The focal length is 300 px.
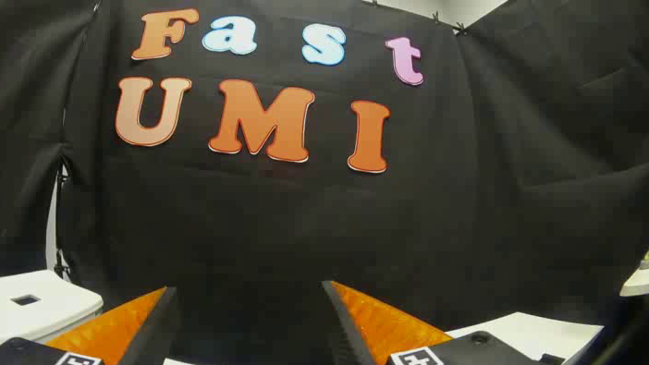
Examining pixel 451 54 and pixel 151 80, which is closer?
pixel 151 80

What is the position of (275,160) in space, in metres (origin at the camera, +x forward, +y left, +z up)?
(1.190, 0.199, 0.102)

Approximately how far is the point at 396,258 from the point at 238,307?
74.3 centimetres

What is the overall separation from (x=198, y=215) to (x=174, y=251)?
22.7cm

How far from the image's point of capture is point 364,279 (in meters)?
1.273

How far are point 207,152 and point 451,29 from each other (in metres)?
1.586

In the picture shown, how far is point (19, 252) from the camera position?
30.20 inches

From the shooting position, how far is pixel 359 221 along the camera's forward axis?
49.50 inches

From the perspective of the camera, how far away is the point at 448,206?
133.5 centimetres

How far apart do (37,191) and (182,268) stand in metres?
0.809

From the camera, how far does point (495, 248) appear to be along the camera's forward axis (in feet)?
4.461

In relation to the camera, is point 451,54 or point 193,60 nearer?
point 193,60

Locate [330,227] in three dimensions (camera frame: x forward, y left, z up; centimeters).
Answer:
(123.6, -3.0, -21.6)

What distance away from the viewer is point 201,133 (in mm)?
1137

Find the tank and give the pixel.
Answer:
(12, 312)

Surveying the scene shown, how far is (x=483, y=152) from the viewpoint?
4.429 ft

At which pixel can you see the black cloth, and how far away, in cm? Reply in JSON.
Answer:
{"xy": [252, 229], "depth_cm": 118.4}

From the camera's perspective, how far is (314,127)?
1.217m
